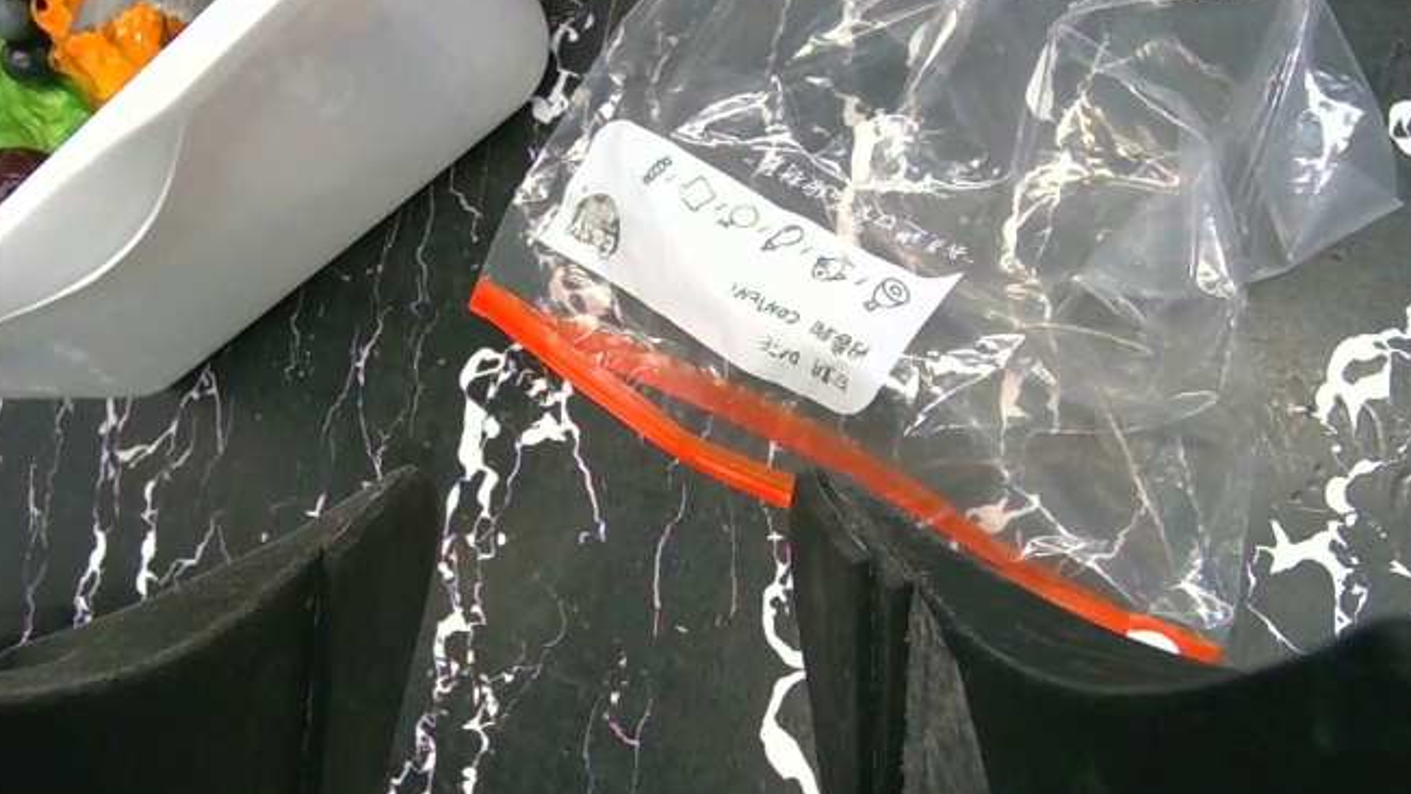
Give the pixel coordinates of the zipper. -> (681, 441)
